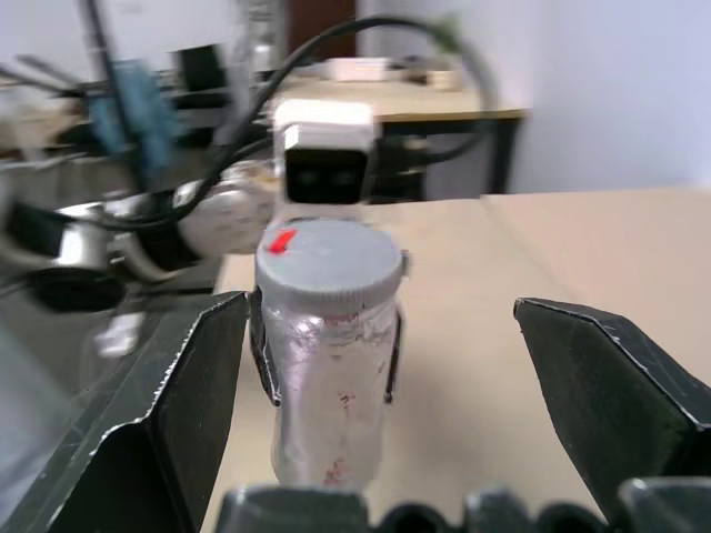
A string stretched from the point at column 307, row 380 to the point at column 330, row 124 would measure 11.5 cm.
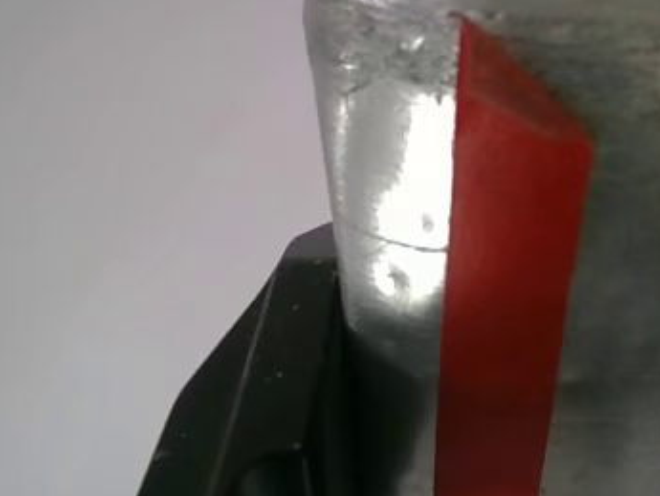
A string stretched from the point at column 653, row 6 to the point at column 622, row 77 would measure 0.6 cm.
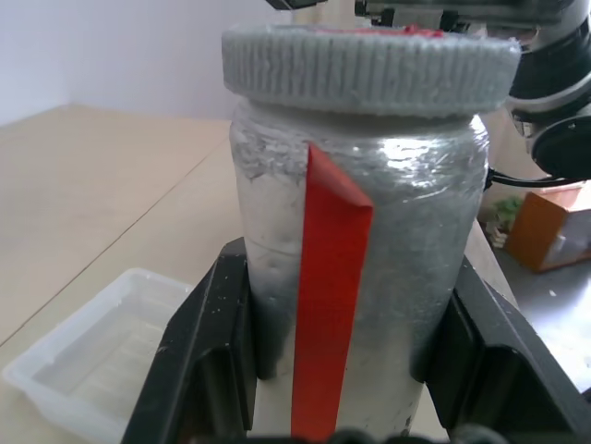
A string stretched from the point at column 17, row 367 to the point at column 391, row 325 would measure 23.1 cm.
